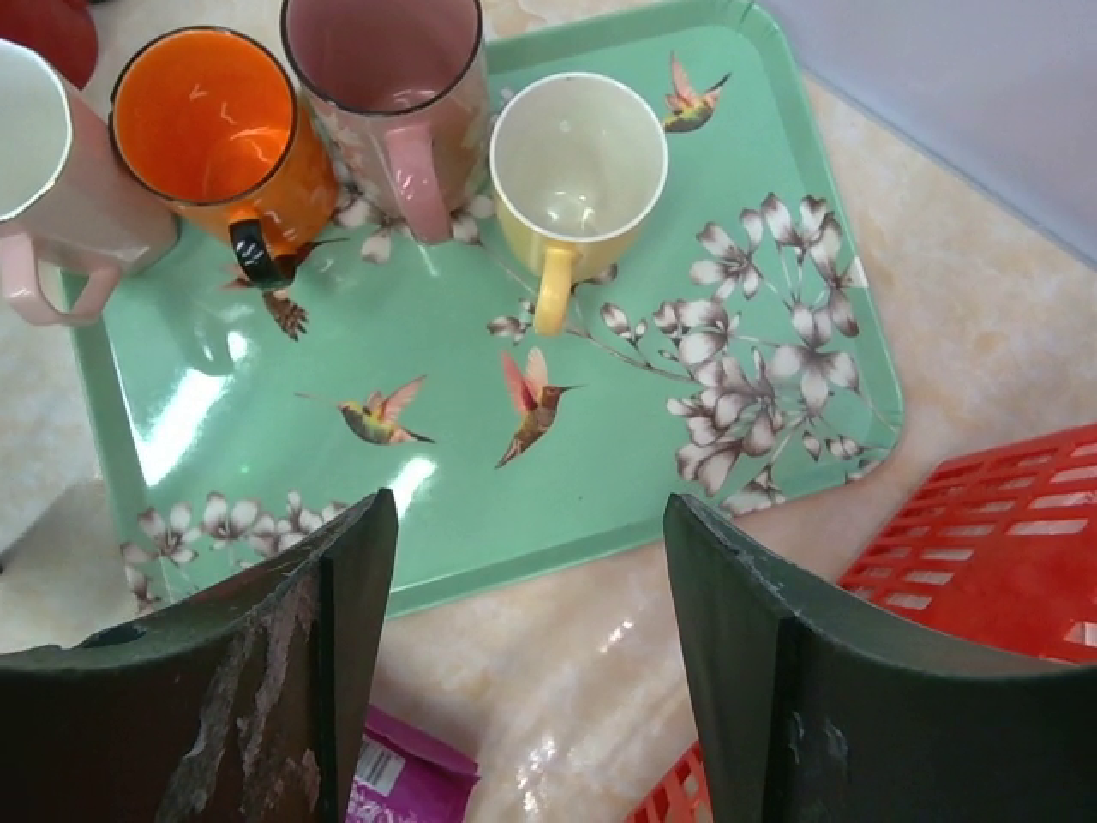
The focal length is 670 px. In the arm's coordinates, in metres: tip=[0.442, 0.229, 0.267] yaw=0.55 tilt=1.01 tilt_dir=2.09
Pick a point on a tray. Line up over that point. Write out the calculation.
Tray: pixel (756, 402)
Going straight down, the gripper lands at: (512, 510)
Gap right in the image ≈ 0.144 m
Gap up in the image ≈ 0.065 m
Image right, in the arm's axes = (cos(yaw), sin(yaw)) = (cos(0.55), sin(0.55)) = (0.853, 0.523)
Image up, in the arm's axes = (-sin(yaw), cos(yaw)) = (-0.523, 0.853)
Move = gap right × image right + gap up × image up = 0.144 × (0.853, 0.523) + 0.065 × (-0.523, 0.853) = (0.089, 0.131) m
Goal = tip + move = (0.442, 0.229) + (0.089, 0.131) = (0.531, 0.360) m
Distance to move = √(0.089² + 0.131²) = 0.158 m
Lined up before the move (within 0.02 m)? 0.158 ≥ 0.02, so no
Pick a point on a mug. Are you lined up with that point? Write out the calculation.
Mug: pixel (576, 155)
Going straight down, the gripper lands at: (512, 510)
Gap right in the image ≈ 0.031 m
Gap up in the image ≈ 0.191 m
Image right, in the arm's axes = (cos(yaw), sin(yaw)) = (cos(0.55), sin(0.55)) = (0.853, 0.523)
Image up, in the arm's axes = (-sin(yaw), cos(yaw)) = (-0.523, 0.853)
Move = gap right × image right + gap up × image up = 0.031 × (0.853, 0.523) + 0.191 × (-0.523, 0.853) = (-0.073, 0.179) m
Goal = tip + move = (0.442, 0.229) + (-0.073, 0.179) = (0.369, 0.408) m
Distance to move = √((-0.073)² + 0.179²) = 0.193 m
Lined up (within 0.02 m)? 0.193 ≥ 0.02, so no
